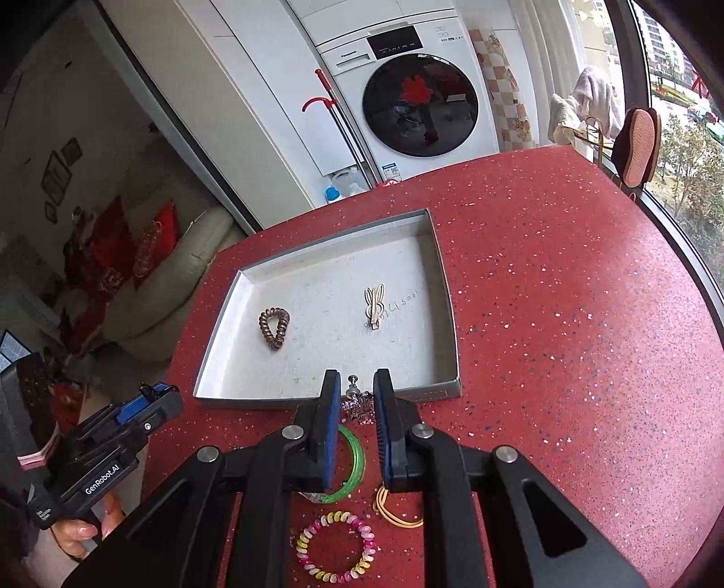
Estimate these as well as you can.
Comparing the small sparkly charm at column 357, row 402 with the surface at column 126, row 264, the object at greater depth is the surface at column 126, row 264.
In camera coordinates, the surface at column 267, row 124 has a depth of 81 cm.
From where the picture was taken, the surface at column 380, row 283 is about 31 cm away.
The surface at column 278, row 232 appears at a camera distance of 50 cm.
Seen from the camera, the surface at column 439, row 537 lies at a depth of 4 cm.
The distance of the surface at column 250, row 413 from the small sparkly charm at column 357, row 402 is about 21 cm.
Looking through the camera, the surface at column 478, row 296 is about 25 cm away.
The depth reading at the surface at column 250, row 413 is 28 cm.
